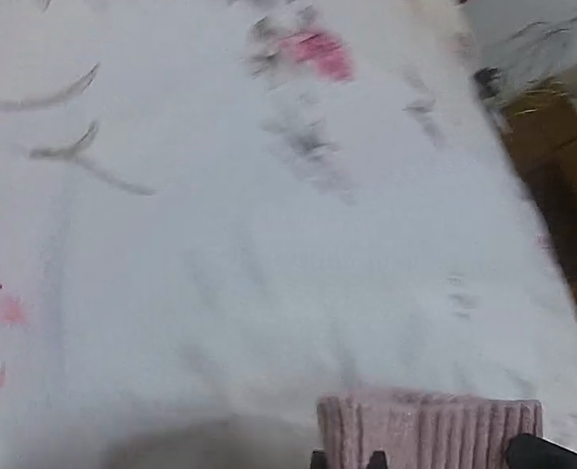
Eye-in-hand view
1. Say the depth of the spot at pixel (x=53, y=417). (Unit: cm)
around 13.6 centimetres
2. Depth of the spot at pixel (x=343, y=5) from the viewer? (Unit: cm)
around 62.2 centimetres
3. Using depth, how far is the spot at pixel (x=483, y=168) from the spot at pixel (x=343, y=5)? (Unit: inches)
around 12.3 inches
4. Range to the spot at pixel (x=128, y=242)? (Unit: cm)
around 19.8 centimetres
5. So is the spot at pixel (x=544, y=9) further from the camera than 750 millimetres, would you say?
yep
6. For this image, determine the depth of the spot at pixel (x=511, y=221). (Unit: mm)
around 668 millimetres
